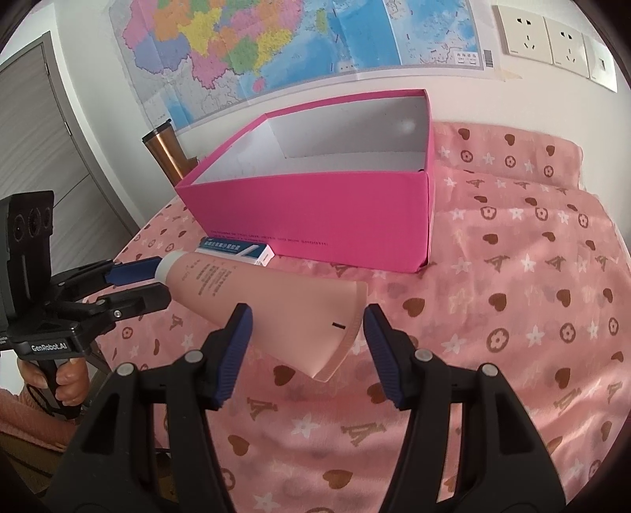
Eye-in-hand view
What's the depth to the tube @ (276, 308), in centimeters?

12.1 cm.

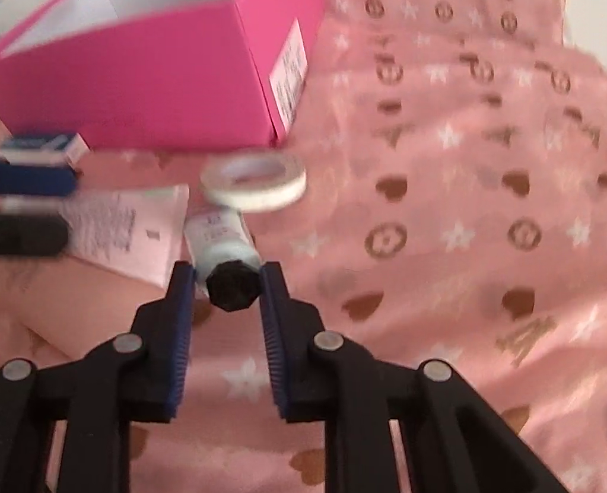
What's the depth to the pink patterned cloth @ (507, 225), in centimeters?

17.2 cm.

